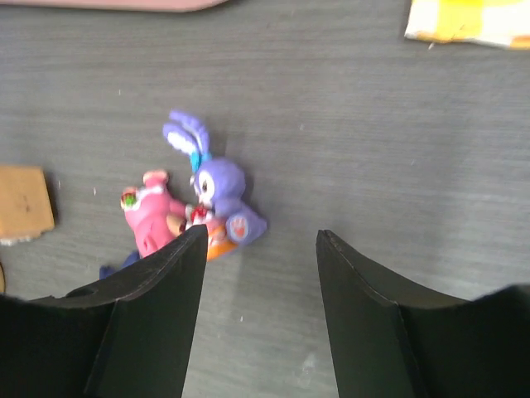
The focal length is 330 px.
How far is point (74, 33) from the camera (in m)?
0.266
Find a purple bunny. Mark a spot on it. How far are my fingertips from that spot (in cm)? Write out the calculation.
Where the fingertips would meet: pixel (260, 237), depth: about 14.9 cm
Purple bunny: pixel (218, 178), depth: about 18.2 cm
Ahead = object depth - fingertip depth = 18.2 - 14.9 = 3.3 cm
Right of the fingertips: about -2.4 cm
Down from the fingertips: about -2.9 cm
Straight-line distance = sqrt(ahead^2 + right^2 + down^2) = sqrt(3.3^2 + (-2.4)^2 + (-2.9)^2) = 5.0 cm
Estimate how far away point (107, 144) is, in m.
0.244
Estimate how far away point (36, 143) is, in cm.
26.1
